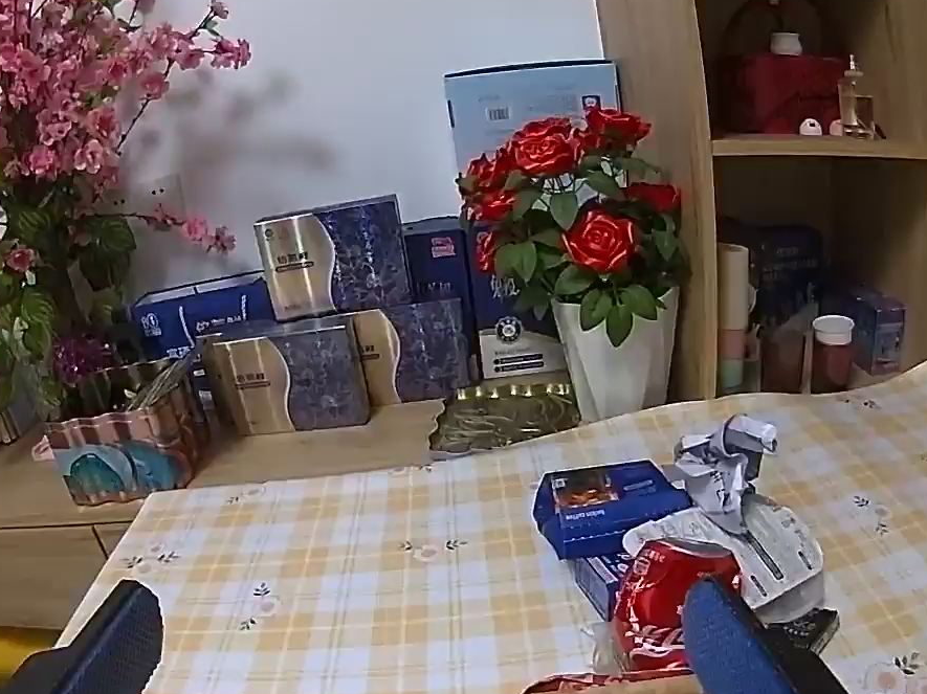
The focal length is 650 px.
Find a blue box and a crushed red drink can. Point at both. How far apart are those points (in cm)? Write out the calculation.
Blue box: at (330, 260), depth ≈ 93.5 cm
Crushed red drink can: at (662, 572), depth ≈ 41.8 cm
Offset in the image plane ≈ 44.2 cm
Depth offset = 93.5 - 41.8 = 51.7 cm
Total distance = sqrt(offset in the image plane^2 + depth offset^2) = sqrt(44.2^2 + 51.7^2) = 68.0 cm
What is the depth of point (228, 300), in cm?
105.0
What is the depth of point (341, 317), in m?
0.964
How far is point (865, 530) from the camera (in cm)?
52.4
